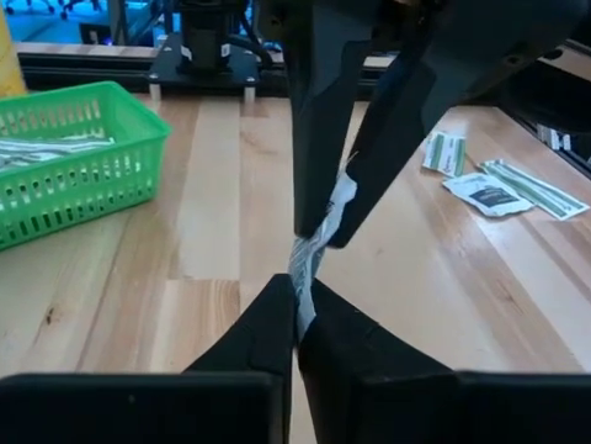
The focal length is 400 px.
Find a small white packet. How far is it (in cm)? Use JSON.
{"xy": [443, 159], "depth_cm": 37.5}
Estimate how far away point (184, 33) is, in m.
0.442
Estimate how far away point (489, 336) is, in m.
0.219
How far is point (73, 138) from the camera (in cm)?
32.4
